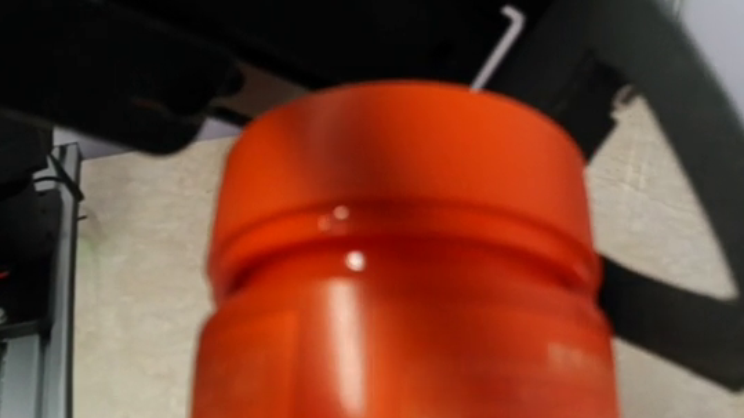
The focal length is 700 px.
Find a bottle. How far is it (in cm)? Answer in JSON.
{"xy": [405, 386], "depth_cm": 6.0}
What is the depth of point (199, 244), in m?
0.541
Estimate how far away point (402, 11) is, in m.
0.112
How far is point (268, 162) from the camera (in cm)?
7.7
